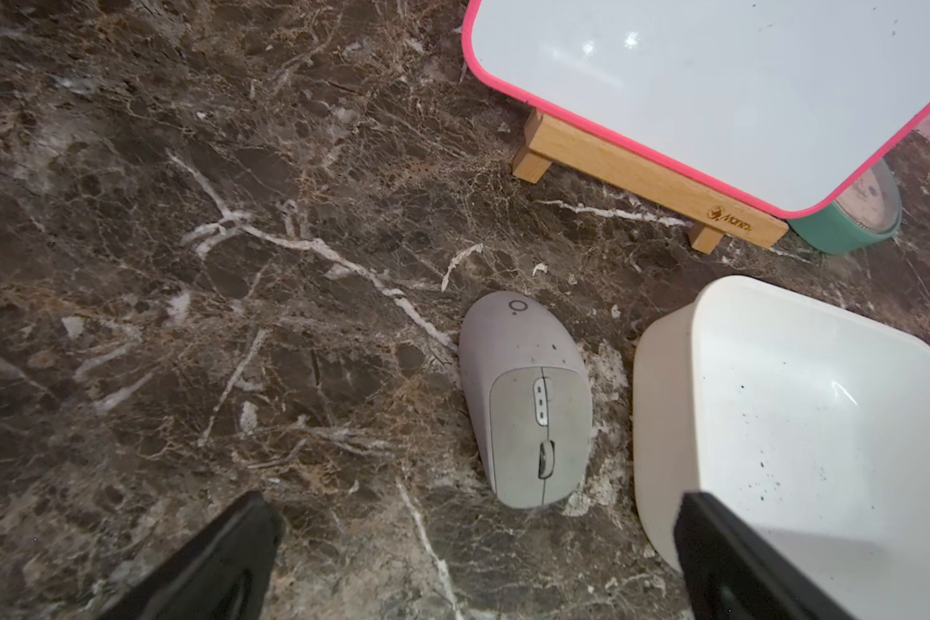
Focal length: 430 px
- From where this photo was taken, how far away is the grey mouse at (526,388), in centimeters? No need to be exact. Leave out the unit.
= 21
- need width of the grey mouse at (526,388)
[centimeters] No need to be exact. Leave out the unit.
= 6
